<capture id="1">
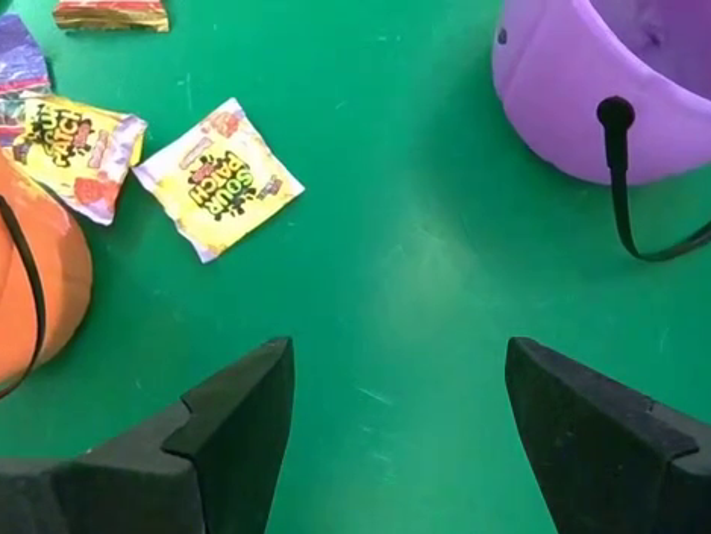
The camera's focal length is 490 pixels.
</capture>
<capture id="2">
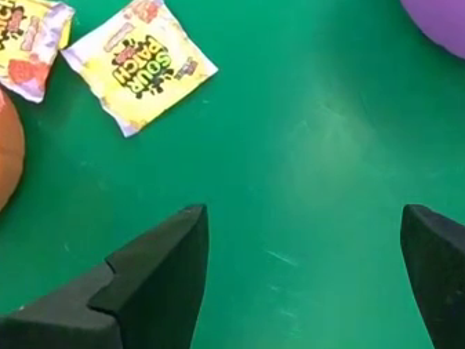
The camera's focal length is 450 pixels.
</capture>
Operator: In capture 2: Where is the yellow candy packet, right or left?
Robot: left
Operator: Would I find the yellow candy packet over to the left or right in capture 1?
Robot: left
